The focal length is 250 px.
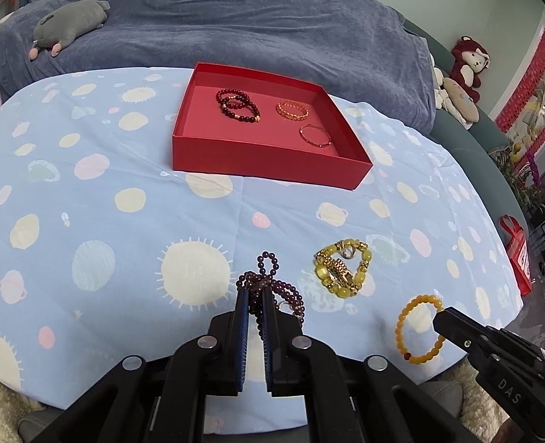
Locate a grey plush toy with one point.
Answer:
[69, 22]

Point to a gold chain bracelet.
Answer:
[293, 110]

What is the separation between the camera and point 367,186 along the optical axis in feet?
1.135

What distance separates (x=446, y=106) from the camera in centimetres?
136.0

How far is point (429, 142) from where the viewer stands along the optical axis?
0.600 metres

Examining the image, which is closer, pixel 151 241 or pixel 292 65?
pixel 151 241

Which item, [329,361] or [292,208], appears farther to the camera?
[292,208]

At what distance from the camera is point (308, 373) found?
0.194ft

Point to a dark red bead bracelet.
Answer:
[238, 105]

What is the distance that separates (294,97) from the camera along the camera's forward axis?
44.0cm

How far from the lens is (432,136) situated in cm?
110.6

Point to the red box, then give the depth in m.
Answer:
(266, 167), 0.275 m

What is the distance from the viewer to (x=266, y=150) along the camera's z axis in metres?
0.253

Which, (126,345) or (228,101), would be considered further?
(228,101)

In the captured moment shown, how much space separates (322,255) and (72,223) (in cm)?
25.6

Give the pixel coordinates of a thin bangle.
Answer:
(316, 136)

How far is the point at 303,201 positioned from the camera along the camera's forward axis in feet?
0.939

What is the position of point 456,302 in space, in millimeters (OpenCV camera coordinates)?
(272, 113, 271)

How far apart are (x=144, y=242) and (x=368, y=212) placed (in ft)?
0.885

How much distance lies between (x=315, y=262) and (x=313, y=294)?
3.4 cm

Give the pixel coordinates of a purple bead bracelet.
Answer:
(273, 265)

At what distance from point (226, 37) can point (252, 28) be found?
0.762 feet

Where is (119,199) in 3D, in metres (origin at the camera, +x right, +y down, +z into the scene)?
(-0.156, -0.024, 0.217)
